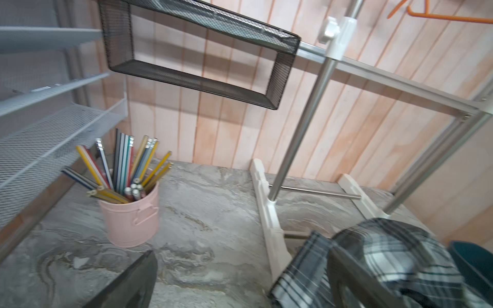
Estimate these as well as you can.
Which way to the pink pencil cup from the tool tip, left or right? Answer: Easy: left.
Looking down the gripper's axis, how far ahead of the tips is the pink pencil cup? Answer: About 15.3 cm, forward only.
